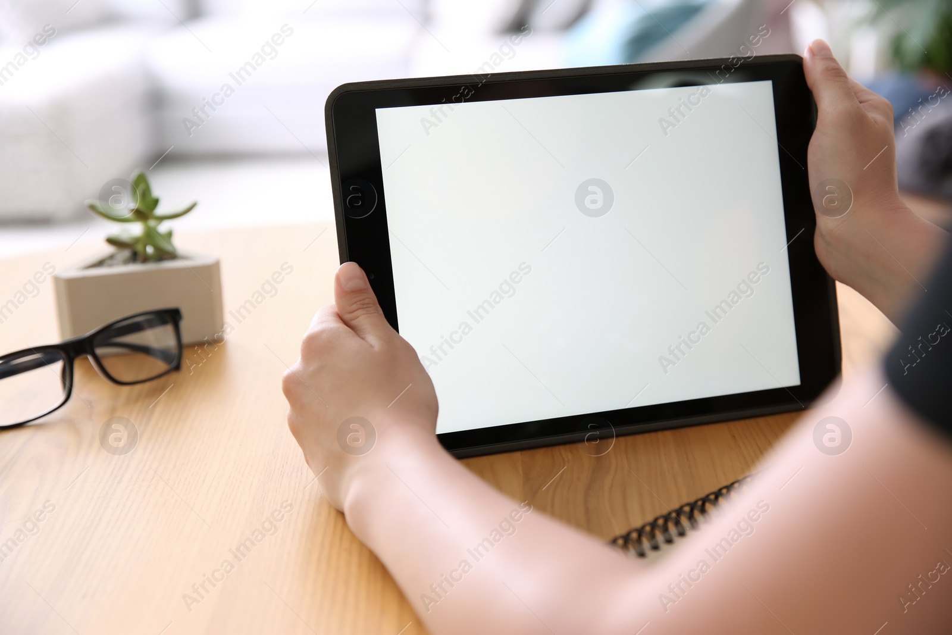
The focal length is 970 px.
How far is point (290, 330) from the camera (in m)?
0.604
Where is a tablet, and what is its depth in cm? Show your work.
Position in the image: (592, 246)
Opposite edges: (337, 204), (832, 284)
Span in pixels = sqrt((832 - 337)^2 + (284 - 204)^2) = 501 px
Physical span: about 24.6 cm
Depth = focal length * physical span / span in pixels = 970 * 24.6 / 501 = 47.6 cm
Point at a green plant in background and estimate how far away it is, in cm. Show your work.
Position in the image: (144, 216)
Opposite edges: (116, 195), (172, 257)
Span in pixels = sqrt((172 - 116)^2 + (257 - 195)^2) = 84 px
Physical span: about 5.1 cm
Depth = focal length * physical span / span in pixels = 970 * 5.1 / 84 = 58.9 cm
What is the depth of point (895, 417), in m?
0.277
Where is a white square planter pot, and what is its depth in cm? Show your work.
Position in the image: (141, 293)
Opposite edges: (57, 295), (221, 293)
Span in pixels = sqrt((221 - 57)^2 + (295 - 293)^2) = 164 px
Physical span: about 9.8 cm
Depth = focal length * physical span / span in pixels = 970 * 9.8 / 164 = 58.0 cm
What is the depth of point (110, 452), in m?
0.482
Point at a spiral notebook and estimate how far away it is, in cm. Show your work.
Position in the image: (676, 520)
Opposite edges: (621, 549), (752, 478)
Span in pixels = sqrt((752 - 621)^2 + (549 - 478)^2) = 149 px
Physical span: about 6.5 cm
Depth = focal length * physical span / span in pixels = 970 * 6.5 / 149 = 42.3 cm
